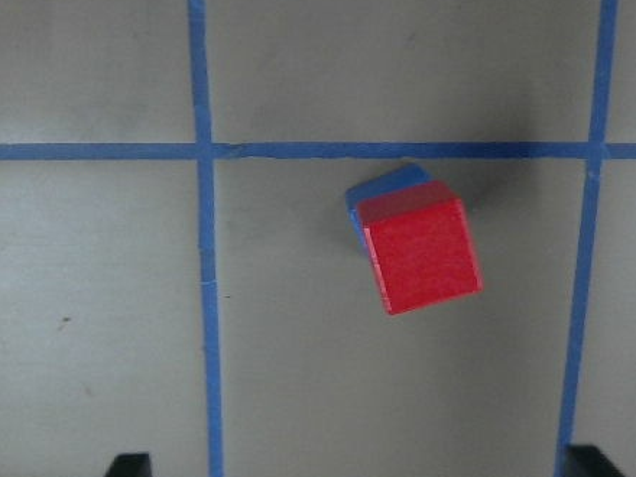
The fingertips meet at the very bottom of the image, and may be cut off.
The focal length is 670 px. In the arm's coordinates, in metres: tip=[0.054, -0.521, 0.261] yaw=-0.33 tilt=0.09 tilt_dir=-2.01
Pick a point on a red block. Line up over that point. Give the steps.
Red block: pixel (419, 243)
Where the gripper would land: (326, 235)
Gap right in the picture ≈ 0.043 m
Gap up in the picture ≈ 0.016 m
Picture right, in the arm's axes = (cos(yaw), sin(yaw)) = (cos(-0.33), sin(-0.33)) = (0.946, -0.324)
Picture up, in the arm's axes = (-sin(yaw), cos(yaw)) = (0.324, 0.946)
Move = gap right × picture right + gap up × picture up = 0.043 × (0.946, -0.324) + 0.016 × (0.324, 0.946) = (0.046, 0.001) m
New position = tip + move = (0.054, -0.521) + (0.046, 0.001) = (0.100, -0.520) m
Distance to move = √(0.046² + 0.001²) = 0.046 m
Lined up before the move (within 0.02 m)? 0.046 ≥ 0.02, so no
